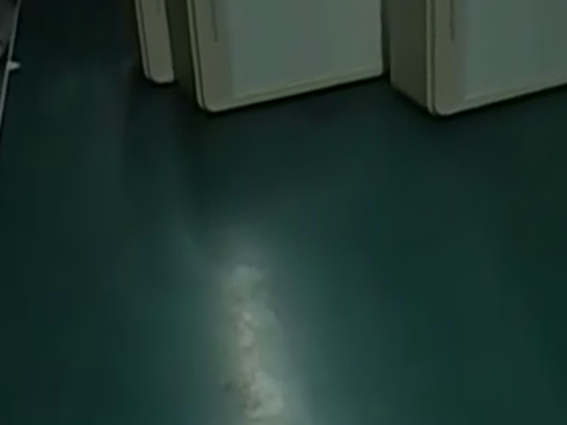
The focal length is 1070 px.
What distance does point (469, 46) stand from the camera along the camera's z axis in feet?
2.048

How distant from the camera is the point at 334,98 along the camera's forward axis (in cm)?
67.9

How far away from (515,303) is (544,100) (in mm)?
153

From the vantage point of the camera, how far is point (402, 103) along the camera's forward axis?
65.6 centimetres

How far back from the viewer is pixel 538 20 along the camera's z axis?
632mm

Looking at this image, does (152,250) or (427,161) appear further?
(152,250)

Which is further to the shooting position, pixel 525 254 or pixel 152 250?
pixel 152 250

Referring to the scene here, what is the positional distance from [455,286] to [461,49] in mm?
189

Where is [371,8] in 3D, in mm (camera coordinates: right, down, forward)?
(59, -137, 722)

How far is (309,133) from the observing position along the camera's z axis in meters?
0.691

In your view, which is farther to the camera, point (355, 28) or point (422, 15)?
point (355, 28)

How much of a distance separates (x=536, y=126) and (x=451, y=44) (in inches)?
3.65

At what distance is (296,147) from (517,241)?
0.528ft

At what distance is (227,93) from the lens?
2.363 ft

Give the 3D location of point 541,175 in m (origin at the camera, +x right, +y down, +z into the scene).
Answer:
(0.170, -0.024, 0.700)

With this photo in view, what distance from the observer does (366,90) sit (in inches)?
26.23

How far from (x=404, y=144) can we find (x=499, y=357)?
0.205 metres

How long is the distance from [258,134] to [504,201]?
0.167 m

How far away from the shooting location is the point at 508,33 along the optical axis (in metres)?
0.629

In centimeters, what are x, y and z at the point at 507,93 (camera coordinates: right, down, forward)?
(13.6, -7.2, 65.1)

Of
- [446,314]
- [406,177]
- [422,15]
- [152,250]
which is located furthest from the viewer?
[152,250]

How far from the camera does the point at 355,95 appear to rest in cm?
67.1

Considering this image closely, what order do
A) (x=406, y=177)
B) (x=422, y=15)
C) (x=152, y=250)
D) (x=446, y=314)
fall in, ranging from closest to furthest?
(x=422, y=15) < (x=406, y=177) < (x=446, y=314) < (x=152, y=250)
